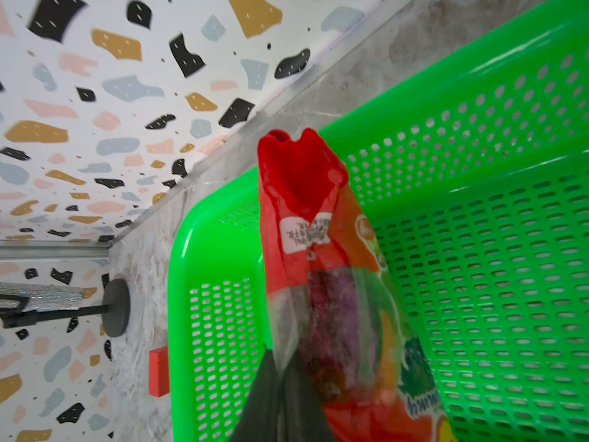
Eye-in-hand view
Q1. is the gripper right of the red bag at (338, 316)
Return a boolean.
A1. false

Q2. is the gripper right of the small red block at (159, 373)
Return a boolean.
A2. true

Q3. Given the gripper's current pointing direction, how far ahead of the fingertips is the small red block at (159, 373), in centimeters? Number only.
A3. 17.0

